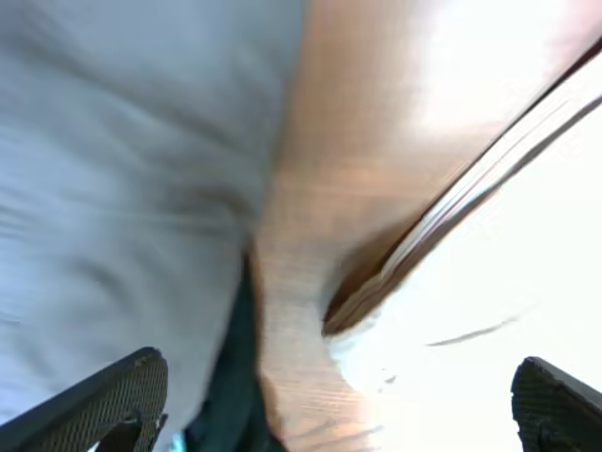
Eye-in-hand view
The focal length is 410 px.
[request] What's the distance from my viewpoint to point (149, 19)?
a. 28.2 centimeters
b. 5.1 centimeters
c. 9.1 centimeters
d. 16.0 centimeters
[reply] d.
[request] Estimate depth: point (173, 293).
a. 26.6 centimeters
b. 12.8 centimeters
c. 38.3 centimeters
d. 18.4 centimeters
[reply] d.
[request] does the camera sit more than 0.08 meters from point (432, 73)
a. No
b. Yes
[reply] b.
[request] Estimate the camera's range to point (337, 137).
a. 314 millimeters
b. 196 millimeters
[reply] b.
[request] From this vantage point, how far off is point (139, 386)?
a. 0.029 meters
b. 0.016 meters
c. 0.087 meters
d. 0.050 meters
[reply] c.
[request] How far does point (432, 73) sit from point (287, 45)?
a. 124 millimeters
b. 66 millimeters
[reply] b.
